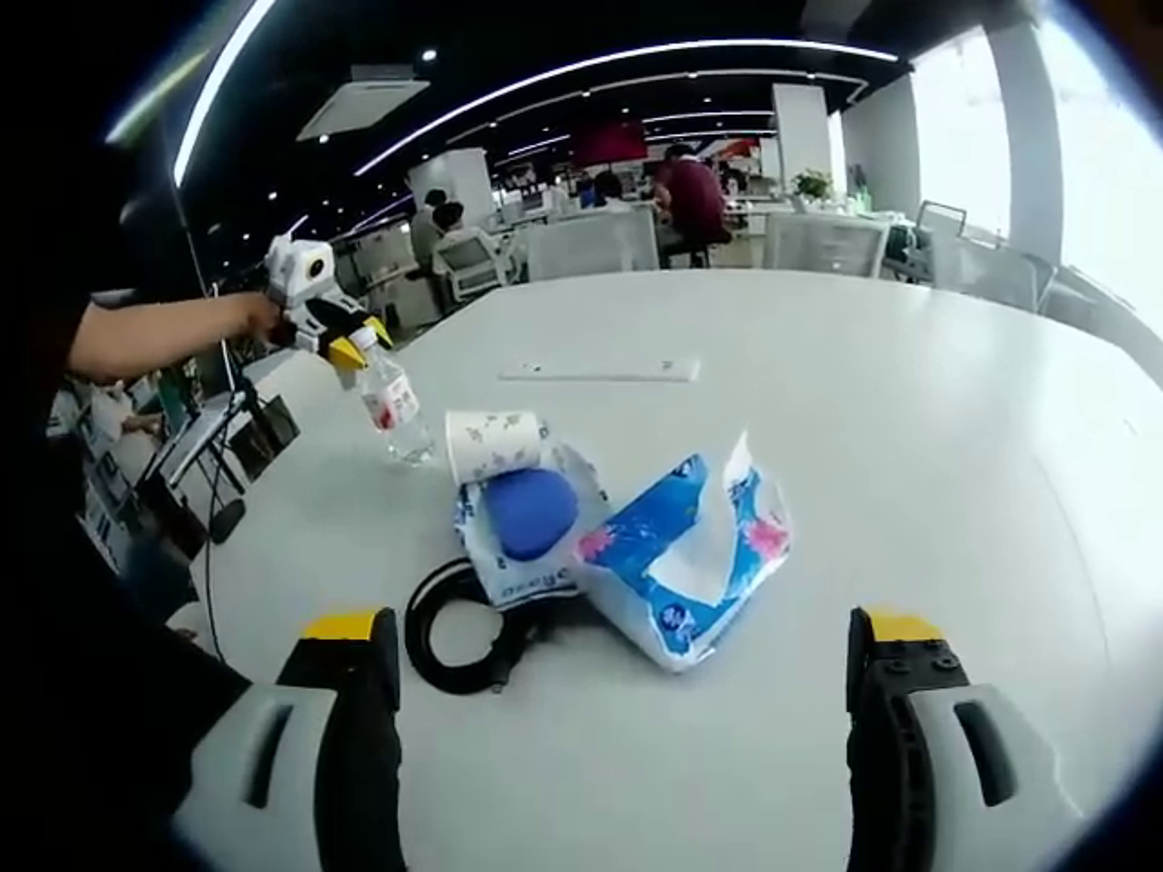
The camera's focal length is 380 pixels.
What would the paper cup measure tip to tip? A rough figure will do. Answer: 9 centimeters
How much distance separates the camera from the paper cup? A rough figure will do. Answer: 33 centimeters
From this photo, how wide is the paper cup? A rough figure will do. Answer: 6 centimeters
